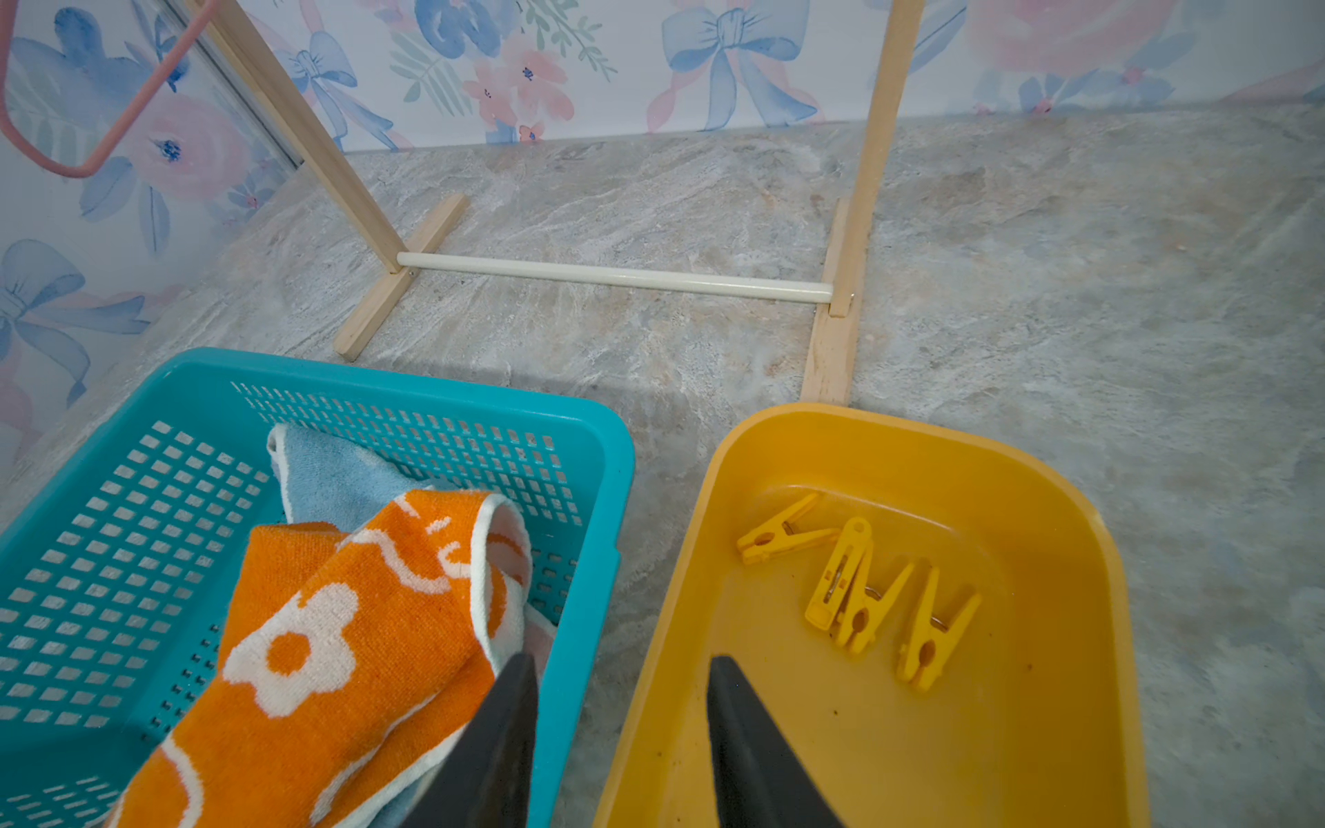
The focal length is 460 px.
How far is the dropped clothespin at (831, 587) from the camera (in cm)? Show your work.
Physical size ≈ 5.9 cm
Opposite edges: (813, 625), (866, 520)
Size in the image = √((866 - 813)² + (625 - 520)²) = 118 px
Depth = focal length × physical size / size in the image = 460 × 5.9 / 118 = 23.0 cm
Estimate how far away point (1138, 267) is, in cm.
32.4
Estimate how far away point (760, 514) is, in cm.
28.3
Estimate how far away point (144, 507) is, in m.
0.313
